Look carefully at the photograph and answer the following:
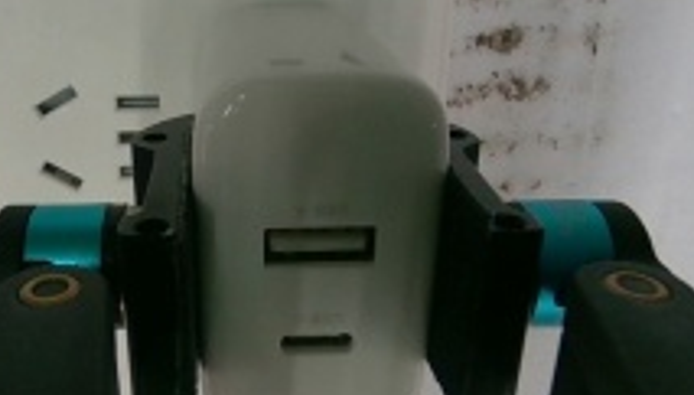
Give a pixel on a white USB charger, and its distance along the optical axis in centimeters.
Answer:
(320, 328), 9.7 centimeters

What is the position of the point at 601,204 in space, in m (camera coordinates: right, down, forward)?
(0.032, 0.001, 0.099)

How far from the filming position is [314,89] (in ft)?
0.282

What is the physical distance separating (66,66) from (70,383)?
76 mm

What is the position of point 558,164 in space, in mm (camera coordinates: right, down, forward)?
(46, -7, 169)

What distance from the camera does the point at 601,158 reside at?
170mm

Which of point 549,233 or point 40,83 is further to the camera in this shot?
point 40,83

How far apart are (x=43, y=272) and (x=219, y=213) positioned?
0.024 metres

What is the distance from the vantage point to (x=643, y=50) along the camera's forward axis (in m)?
0.164

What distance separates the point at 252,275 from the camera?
92mm

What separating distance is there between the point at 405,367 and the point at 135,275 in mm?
42

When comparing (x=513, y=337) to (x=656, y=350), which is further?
(x=513, y=337)

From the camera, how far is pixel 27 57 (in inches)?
4.55

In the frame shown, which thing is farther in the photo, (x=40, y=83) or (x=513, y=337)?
(x=40, y=83)

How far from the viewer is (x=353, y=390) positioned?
100 millimetres

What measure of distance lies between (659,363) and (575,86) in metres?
0.105

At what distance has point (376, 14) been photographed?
126mm

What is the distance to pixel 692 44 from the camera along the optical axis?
0.545 ft
